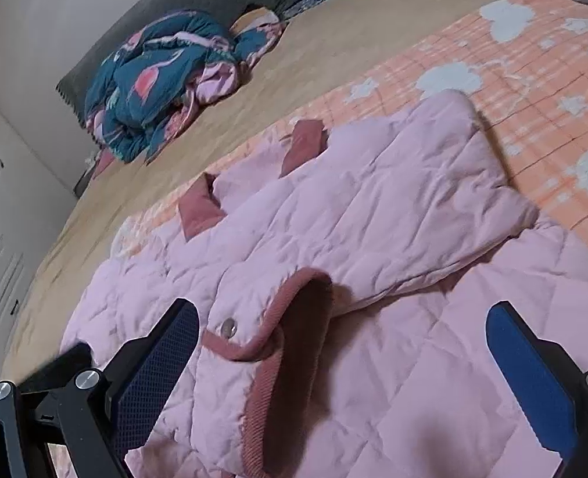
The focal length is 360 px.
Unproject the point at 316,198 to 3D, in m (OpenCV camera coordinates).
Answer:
(0.020, -0.035, 0.304)

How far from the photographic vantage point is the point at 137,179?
3.443 feet

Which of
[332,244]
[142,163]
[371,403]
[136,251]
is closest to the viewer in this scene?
[371,403]

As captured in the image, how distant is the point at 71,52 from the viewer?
183.6 cm

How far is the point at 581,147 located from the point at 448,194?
14.5cm

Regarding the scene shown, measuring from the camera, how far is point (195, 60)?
1015 mm

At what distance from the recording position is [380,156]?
11.64 inches

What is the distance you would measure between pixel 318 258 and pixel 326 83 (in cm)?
49.3

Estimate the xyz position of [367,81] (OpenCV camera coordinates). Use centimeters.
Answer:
(12.0, -26.7, 55.2)

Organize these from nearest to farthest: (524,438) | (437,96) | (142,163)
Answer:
1. (524,438)
2. (437,96)
3. (142,163)

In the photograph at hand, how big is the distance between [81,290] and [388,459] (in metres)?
0.828

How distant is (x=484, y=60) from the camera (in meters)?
0.391

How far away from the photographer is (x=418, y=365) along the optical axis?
192 mm

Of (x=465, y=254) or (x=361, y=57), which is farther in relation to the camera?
(x=361, y=57)

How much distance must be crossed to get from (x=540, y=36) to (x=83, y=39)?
250.2 cm

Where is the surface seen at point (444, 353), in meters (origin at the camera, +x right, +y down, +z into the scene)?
(0.085, 0.068, 0.186)

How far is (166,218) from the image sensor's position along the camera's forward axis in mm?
645

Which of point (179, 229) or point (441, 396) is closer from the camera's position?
point (441, 396)

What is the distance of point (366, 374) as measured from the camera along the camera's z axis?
0.210m

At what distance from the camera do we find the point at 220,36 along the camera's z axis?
1.240 meters

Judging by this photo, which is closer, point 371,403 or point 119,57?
point 371,403

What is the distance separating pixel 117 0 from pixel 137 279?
218.6cm

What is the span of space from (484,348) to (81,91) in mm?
2461
